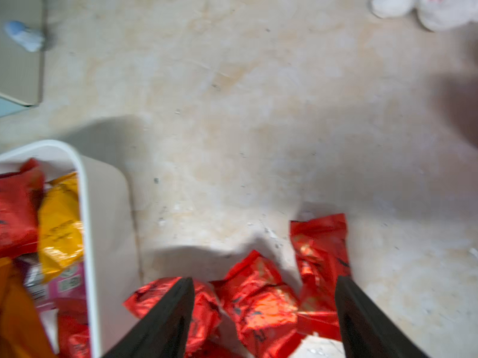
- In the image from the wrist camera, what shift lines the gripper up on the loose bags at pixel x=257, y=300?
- Approximately 0.3 cm to the right and 7.9 cm down.
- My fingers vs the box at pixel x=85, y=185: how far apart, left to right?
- Roughly 14.1 cm to the left for the box at pixel x=85, y=185.
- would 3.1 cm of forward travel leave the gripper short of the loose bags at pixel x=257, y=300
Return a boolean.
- True
